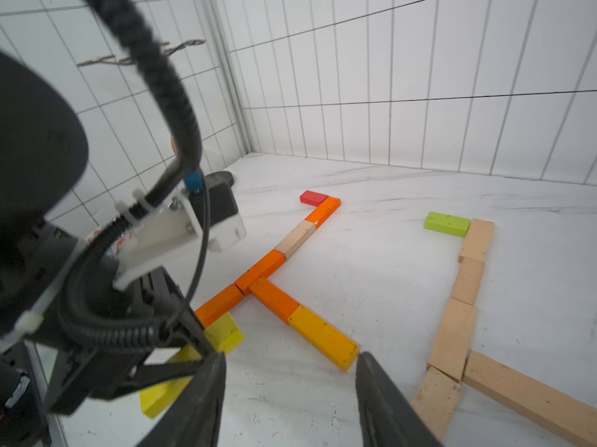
**Tell me how far into the scene pixel (343,313) sits, measured from the camera.**
33.8 centimetres

**Which would the camera see as farther away: pixel (127,134) or pixel (215,366)?**
Pixel (127,134)

**Work out whether pixel (569,93) or pixel (376,69) is the more distant one.**
Pixel (376,69)

**Could you estimate how far pixel (425,23) is from the camera?**
46.9 centimetres

**distance from camera to pixel (137,92)?**
62.2 centimetres

**In the actual world, pixel (376,69) is how far from pixel (137,92)?**
58.4 centimetres

**How far off is pixel (343,313) from pixel (127,134)?**
65.7 centimetres

